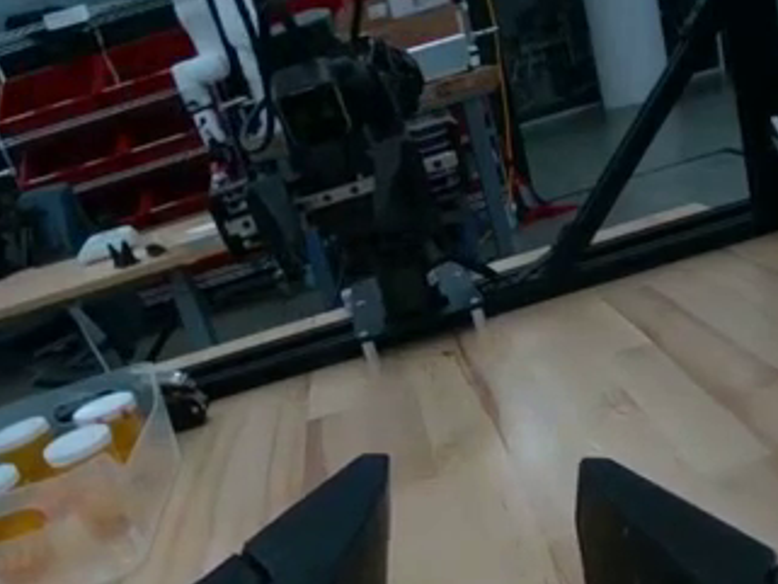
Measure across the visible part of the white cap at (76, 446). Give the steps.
Physical size ~ 4.2 cm
Endpoints: (47, 461), (107, 431)
Apparent size = sqrt((107 - 47)**2 + (461 - 431)**2) = 67 px
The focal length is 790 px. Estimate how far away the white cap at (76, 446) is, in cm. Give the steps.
Distance = focal length * physical size / apparent size = 790 * 4.2 / 67 = 49.5 cm
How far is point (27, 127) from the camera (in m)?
3.76
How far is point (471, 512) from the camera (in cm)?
46.1
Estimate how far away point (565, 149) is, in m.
4.93
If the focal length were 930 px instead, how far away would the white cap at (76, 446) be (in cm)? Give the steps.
Distance = focal length * physical size / apparent size = 930 * 4.2 / 67 = 58.3 cm
